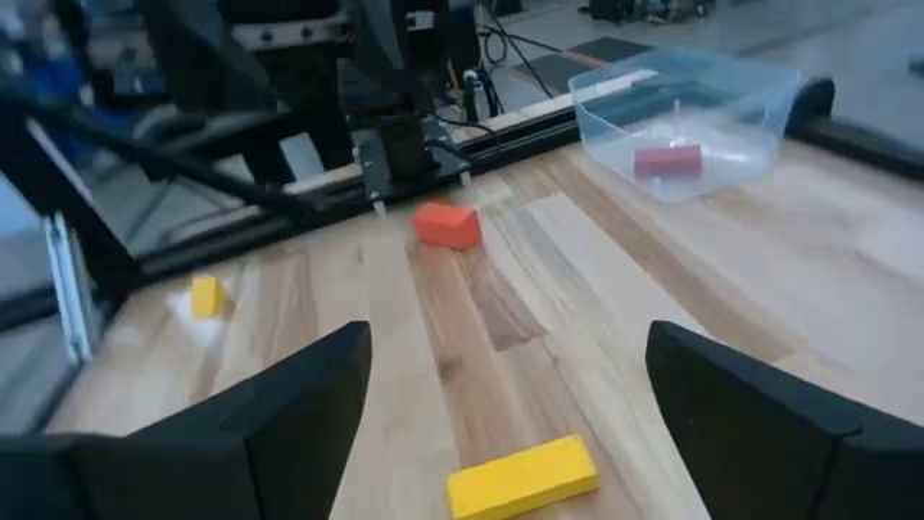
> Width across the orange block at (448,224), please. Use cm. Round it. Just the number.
4
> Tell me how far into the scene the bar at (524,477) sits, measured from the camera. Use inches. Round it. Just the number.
9
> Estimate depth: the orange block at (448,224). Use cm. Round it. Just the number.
44
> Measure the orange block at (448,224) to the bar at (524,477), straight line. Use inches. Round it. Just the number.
10
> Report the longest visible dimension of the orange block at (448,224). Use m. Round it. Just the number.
0.07
